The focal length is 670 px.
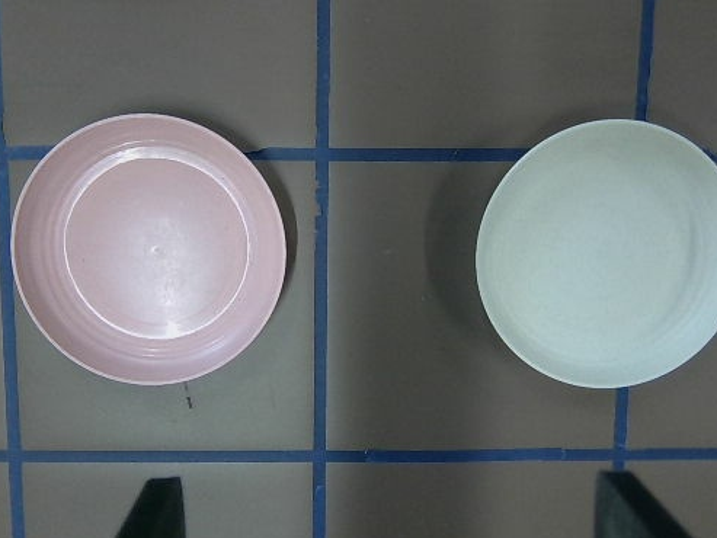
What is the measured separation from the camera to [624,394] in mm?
552

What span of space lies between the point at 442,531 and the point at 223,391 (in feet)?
0.699

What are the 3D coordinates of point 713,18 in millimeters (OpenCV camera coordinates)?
(266, -189, 510)

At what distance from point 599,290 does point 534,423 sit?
119 millimetres

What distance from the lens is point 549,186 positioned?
51.3 centimetres

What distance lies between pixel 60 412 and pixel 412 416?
0.280 metres

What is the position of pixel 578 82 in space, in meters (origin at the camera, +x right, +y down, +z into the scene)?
(0.165, -0.141, 0.511)

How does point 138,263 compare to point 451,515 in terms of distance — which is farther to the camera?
point 451,515

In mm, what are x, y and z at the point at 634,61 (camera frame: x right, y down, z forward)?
(208, -156, 511)

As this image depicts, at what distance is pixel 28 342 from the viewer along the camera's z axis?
52.1 cm

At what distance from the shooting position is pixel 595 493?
564 millimetres

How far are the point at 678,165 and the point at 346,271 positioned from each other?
0.258 metres

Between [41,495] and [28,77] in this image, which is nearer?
[28,77]

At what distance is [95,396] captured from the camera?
531 mm

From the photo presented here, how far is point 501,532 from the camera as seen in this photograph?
1.853ft

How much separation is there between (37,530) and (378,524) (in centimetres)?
27.8

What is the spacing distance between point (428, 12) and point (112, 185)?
0.886ft

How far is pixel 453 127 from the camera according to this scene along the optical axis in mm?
511

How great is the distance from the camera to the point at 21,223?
0.498m

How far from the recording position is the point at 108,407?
0.533 metres
